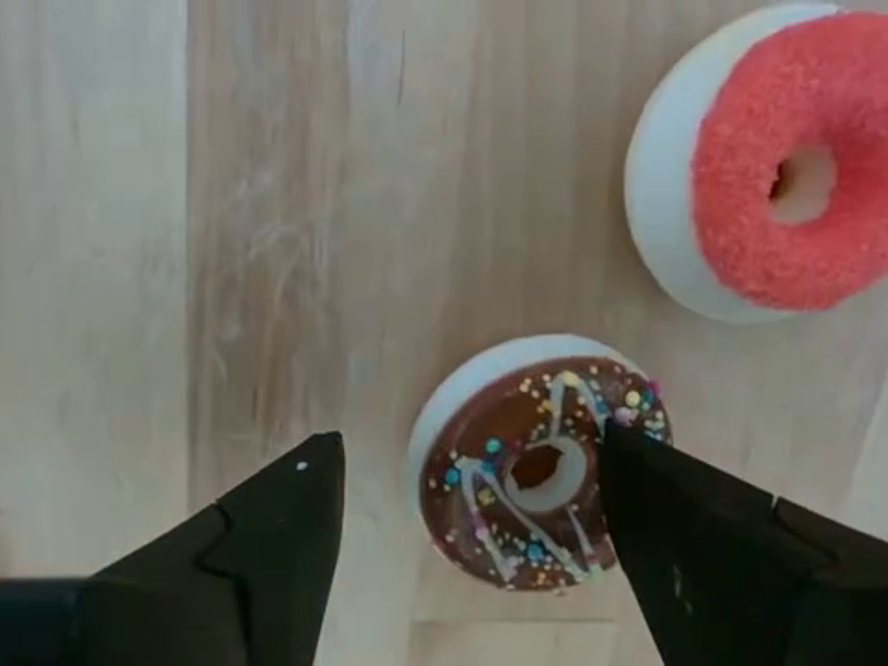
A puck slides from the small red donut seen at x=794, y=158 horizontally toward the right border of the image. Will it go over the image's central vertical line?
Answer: No.
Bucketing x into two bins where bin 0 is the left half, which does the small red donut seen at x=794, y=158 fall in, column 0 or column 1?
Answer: Column 1.
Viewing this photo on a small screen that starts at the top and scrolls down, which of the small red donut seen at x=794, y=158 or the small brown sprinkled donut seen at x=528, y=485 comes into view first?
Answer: The small red donut.
